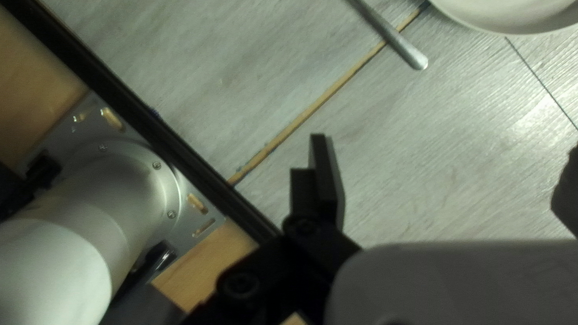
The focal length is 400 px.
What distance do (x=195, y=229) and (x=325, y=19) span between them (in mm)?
252

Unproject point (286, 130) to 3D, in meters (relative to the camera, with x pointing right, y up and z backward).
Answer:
(-0.003, 0.032, -0.403)

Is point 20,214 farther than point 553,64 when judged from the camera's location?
No

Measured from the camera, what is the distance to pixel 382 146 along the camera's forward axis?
41.0cm

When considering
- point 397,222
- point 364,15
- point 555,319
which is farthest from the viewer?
point 397,222

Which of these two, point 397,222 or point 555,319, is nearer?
point 555,319

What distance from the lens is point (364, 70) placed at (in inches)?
15.17

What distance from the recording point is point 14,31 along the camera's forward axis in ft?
1.195

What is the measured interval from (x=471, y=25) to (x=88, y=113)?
36.2 cm

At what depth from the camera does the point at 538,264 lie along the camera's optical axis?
78 mm

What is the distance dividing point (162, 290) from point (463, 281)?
0.440 meters

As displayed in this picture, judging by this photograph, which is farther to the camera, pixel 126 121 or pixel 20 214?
pixel 126 121

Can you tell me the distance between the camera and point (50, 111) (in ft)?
1.279

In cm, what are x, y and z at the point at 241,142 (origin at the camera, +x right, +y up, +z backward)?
(-4.8, 2.0, -40.4)

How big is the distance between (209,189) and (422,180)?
0.722 feet

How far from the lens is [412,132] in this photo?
0.406 meters

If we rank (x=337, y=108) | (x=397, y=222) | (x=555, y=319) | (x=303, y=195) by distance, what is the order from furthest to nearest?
1. (x=397, y=222)
2. (x=337, y=108)
3. (x=303, y=195)
4. (x=555, y=319)

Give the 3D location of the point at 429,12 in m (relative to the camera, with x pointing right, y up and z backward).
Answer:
(0.129, 0.138, -0.370)

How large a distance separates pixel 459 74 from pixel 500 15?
61 mm

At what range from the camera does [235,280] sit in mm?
96

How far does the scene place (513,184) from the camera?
1.403 feet

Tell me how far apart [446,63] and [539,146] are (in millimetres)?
134

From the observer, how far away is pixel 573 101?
40.1 cm
